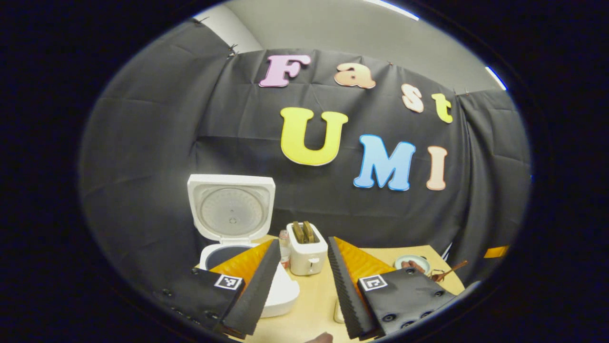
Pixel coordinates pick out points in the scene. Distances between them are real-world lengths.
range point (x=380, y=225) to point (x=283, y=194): 25.0 inches
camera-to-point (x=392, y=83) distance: 28.2 inches
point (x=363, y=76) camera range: 28.9 inches
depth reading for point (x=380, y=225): 31.5 inches
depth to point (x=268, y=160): 31.9 inches
